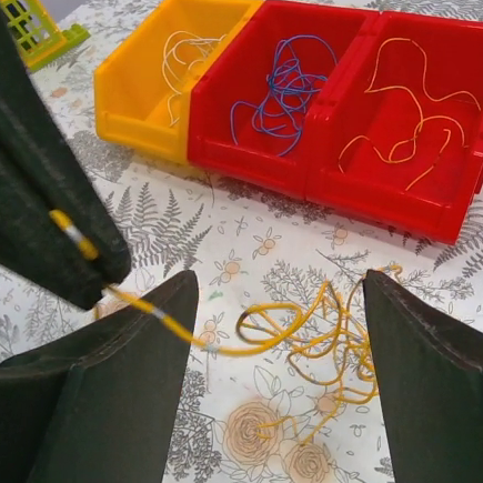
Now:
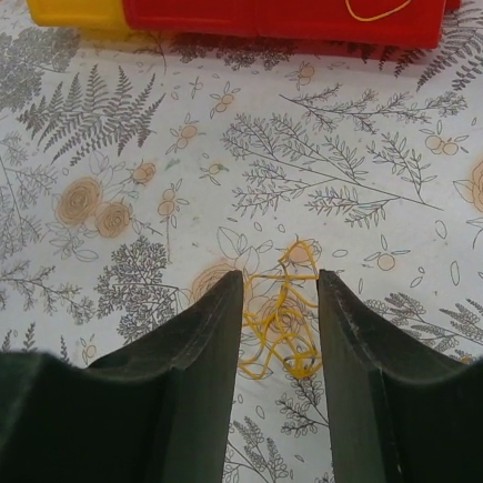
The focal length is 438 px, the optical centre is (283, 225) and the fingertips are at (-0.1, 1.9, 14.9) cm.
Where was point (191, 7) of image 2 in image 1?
[250, 164]
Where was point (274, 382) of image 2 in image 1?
out of view
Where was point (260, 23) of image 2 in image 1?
[309, 191]
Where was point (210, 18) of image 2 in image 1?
[265, 176]
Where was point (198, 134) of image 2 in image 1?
[240, 272]
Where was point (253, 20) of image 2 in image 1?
[304, 188]
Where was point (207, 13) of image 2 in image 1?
[263, 173]
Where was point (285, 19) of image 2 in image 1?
[332, 194]
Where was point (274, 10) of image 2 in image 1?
[324, 186]
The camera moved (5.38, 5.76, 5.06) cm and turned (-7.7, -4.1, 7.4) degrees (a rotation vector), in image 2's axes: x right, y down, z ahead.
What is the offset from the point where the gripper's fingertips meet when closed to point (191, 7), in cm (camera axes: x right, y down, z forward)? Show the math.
In image 1: (250, 164)
Lens distortion: small
Without the rotation = (250, 164) rotated by (7.7, 4.1, -7.4) degrees = (269, 106)
Disparity in y = 106 - 7 = 99 px
Pixels from centre = 106 - 225 = -119 px
Depth = (focal length · move down - pixels from centre · move ahead) / disparity = (438 · 5.76 - (-119) · 5.06) / 99 = (2522.88 - (-602.14)) / 99 = 3125.02 / 99 = 31.6 cm
Right of the camera ≈ -6.7 cm
Down from the camera ≈ -16.0 cm
Offset = (right, down, depth) - fingertips = (-6.7, -16.0, 31.6) - (-0.1, 1.9, 14.9) = (-6.6, -17.9, 16.7) cm
Between the fingers? no
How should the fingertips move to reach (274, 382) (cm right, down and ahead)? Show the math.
In image 1: out of view, so can't triangulate
Depth by eye ≈ 22.6 cm
Right of the camera = (x - centre x) · depth / focal length = (274 - 283) · 22.6 / 438 = -0.5 cm
Down from the camera = (y - centre y) · depth / focal length = (382 - 225) · 22.6 / 438 = 8.1 cm
Offset = (right, down, depth) - fingertips = (-0.5, 8.1, 22.6) - (-0.1, 1.9, 14.9) = (-0.4, 6.2, 7.7) cm
Between the fingers? no
